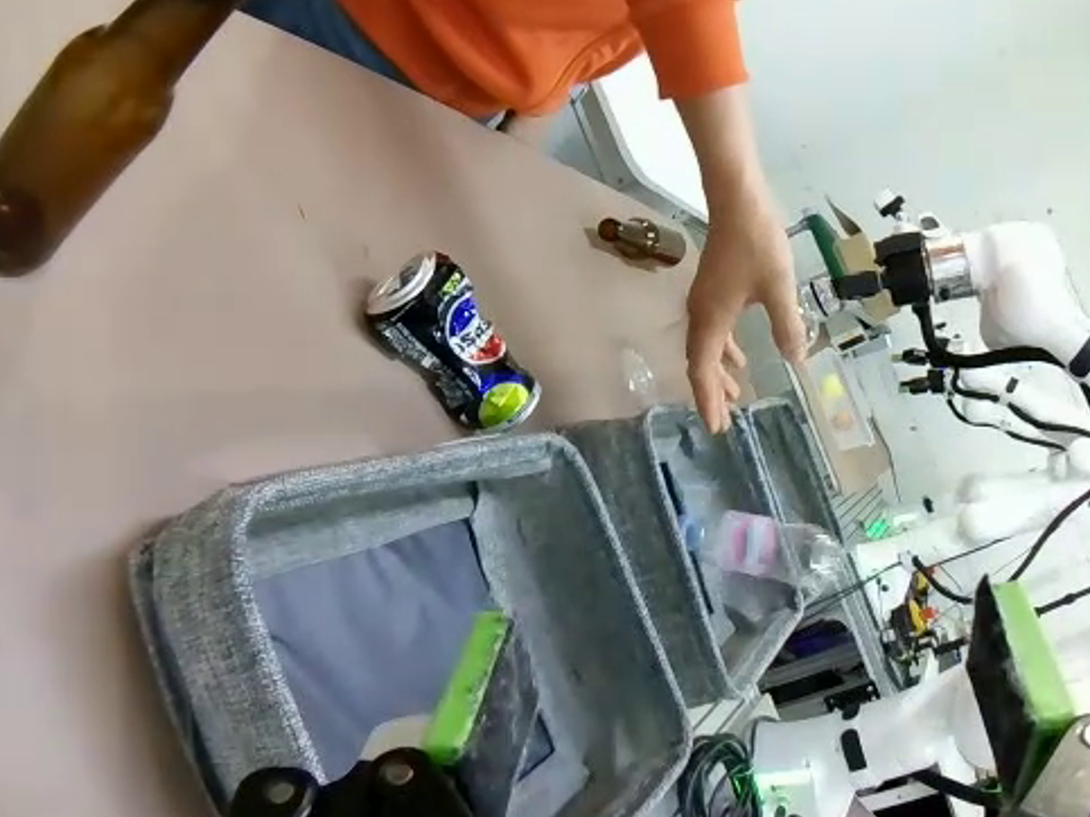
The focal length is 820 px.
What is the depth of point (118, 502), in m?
0.310
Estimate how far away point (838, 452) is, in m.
2.429
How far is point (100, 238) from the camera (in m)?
0.347
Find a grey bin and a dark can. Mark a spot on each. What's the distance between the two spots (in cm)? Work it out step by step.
Grey bin: at (183, 567), depth ~ 27.5 cm
Dark can: at (454, 344), depth ~ 52.4 cm
Gap across the image ~ 11.4 cm
Depth gap = 52.4 - 27.5 = 24.9 cm
Distance = sqrt(gap across the image**2 + depth gap**2) = sqrt(11.4**2 + 24.9**2) = 27.4 cm
